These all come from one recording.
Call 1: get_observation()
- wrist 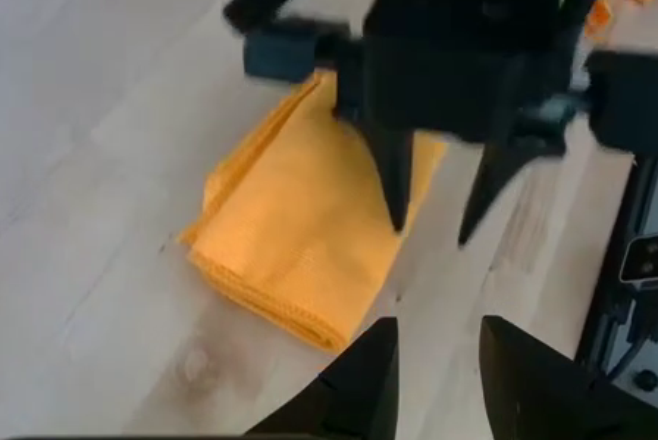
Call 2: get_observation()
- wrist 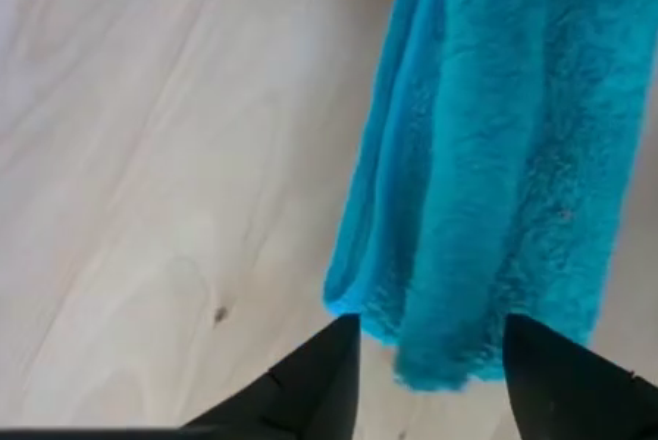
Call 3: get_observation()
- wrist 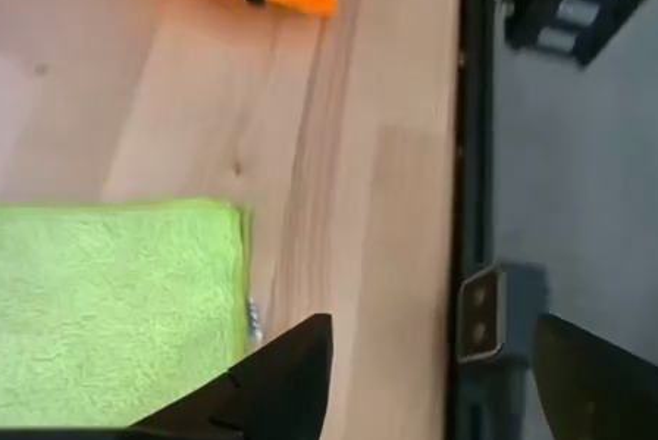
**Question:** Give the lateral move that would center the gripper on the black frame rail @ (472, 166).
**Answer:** My estimate is 1.7 inches to the right.

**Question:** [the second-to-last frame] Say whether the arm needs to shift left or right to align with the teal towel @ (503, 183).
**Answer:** Should be right.

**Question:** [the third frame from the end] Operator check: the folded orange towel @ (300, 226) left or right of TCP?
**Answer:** That's left.

